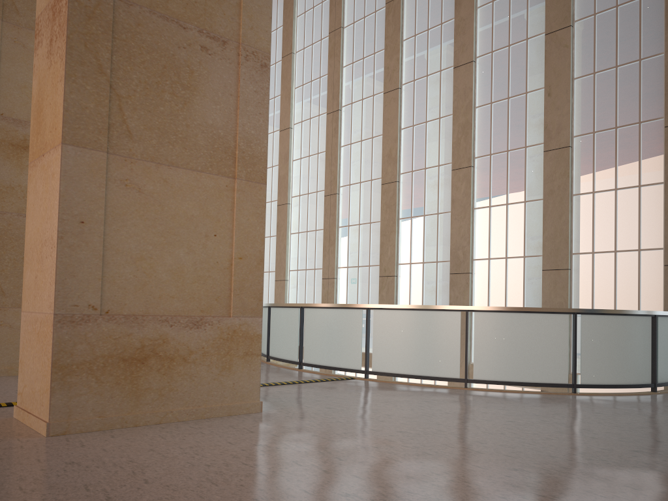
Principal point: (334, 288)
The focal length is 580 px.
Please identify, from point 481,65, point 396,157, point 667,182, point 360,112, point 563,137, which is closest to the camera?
point 667,182

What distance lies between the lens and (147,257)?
25.4 feet

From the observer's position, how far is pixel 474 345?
12309 mm

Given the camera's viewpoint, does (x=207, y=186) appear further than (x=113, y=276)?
Yes

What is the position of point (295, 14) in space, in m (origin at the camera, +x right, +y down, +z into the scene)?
(-1.80, -12.67, 26.73)

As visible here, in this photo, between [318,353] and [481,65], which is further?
[481,65]

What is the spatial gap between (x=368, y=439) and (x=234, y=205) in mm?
3942

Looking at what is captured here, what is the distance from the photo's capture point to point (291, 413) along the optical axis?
8842 millimetres

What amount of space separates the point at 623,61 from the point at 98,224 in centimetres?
1456

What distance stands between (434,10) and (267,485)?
777 inches

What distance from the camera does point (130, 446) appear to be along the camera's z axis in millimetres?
6469

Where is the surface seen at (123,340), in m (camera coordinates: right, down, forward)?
(-2.72, 0.67, 7.47)

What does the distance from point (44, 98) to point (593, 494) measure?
793cm

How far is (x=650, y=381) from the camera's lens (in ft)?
40.6

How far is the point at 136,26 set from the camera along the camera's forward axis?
302 inches

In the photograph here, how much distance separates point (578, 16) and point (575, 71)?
158 centimetres

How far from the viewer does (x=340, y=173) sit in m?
23.9

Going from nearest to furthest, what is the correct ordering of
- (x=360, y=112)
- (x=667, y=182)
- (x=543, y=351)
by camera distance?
(x=543, y=351), (x=667, y=182), (x=360, y=112)

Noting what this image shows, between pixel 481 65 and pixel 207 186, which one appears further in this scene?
pixel 481 65

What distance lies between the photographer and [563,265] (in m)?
16.4

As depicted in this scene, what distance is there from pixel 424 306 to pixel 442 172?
8.60 meters

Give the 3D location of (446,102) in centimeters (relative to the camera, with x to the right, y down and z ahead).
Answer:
(389, -644, 1996)

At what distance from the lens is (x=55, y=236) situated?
6.99 metres
